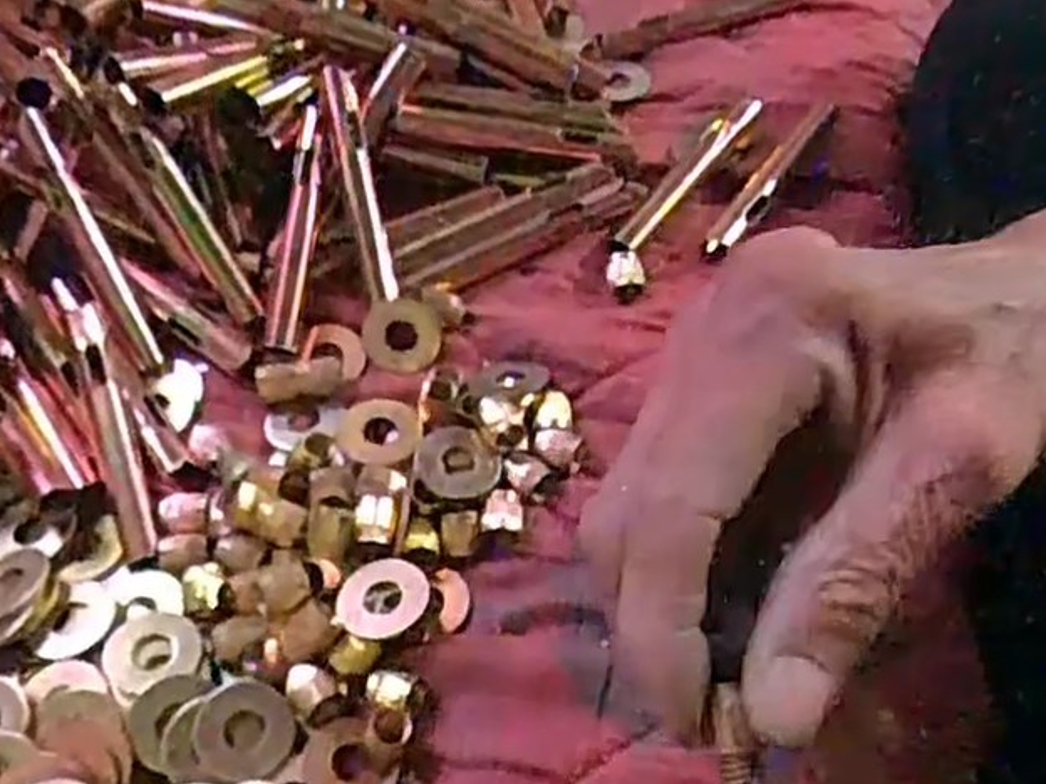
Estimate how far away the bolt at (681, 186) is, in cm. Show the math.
Opposite edges: (750, 99), (616, 296)
Real size ≈ 8.2 cm
Size in the image = √((750 - 616)² + (296 - 99)²) = 238 px
Focal length ≈ 1110 px
Depth = focal length × real size / size in the image = 1110 × 8.2 / 238 = 38.2 cm
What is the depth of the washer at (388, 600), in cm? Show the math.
Opposite edges: (335, 599), (431, 599)
Real size ≈ 2.6 cm
Size in the image = 431 - 335 = 96 px
Depth = focal length × real size / size in the image = 1110 × 2.6 / 96 = 30.1 cm
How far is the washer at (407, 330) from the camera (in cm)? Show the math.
Opposite edges: (360, 335), (443, 335)
Real size ≈ 2.7 cm
Size in the image = 443 - 360 = 83 px
Depth = focal length × real size / size in the image = 1110 × 2.7 / 83 = 36.1 cm
